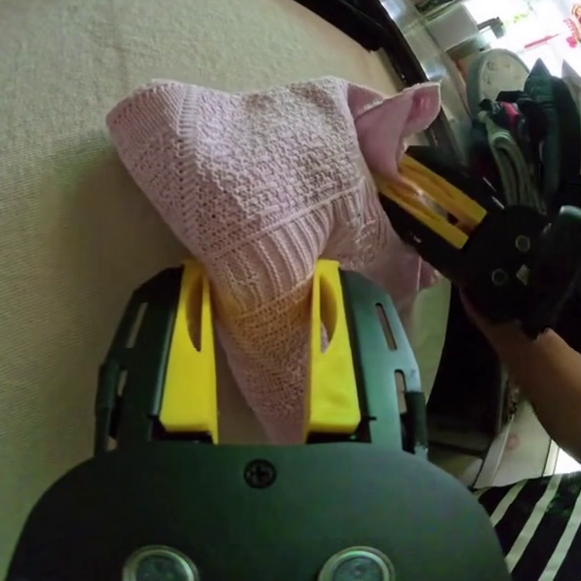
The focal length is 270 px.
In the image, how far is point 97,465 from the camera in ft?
0.145

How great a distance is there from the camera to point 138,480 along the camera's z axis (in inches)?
1.74

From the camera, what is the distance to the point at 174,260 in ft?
0.370

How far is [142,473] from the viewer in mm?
46

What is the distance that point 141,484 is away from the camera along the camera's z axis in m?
0.044

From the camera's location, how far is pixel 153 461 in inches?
1.88

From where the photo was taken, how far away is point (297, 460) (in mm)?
52

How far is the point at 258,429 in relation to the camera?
0.477 feet

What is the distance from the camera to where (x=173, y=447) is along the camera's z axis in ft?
0.167
